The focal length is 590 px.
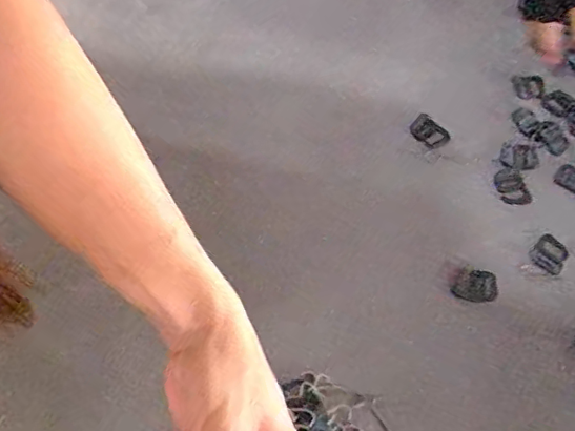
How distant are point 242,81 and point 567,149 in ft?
0.97

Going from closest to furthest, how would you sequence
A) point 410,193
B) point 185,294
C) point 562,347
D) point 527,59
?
point 185,294 → point 562,347 → point 410,193 → point 527,59

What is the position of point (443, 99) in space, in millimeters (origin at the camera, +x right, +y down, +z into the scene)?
(141, -106, 538)

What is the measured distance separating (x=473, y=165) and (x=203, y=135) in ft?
0.79

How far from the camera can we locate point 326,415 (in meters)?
0.39

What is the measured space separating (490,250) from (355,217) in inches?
4.27

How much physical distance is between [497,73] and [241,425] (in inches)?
16.81

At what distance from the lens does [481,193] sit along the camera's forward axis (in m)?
0.49

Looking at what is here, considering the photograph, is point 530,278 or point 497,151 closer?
point 530,278

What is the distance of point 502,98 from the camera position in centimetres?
54.3

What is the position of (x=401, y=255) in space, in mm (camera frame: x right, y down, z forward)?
(88, 31, 460)

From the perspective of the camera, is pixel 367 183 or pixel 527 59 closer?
pixel 367 183

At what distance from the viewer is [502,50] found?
0.57m

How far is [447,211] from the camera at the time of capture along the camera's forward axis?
1.576 ft

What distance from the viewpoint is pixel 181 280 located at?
11.96 inches

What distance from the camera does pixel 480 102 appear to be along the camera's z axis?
538 mm

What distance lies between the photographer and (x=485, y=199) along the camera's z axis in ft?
1.62

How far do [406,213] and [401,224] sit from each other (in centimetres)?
1.1

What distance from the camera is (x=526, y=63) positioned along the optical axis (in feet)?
1.85

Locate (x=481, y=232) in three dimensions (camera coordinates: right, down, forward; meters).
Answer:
(0.156, 0.014, 0.475)

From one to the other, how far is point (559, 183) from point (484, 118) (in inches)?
3.38

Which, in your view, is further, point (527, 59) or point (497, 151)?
point (527, 59)

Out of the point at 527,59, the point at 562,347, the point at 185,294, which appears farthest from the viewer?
the point at 527,59
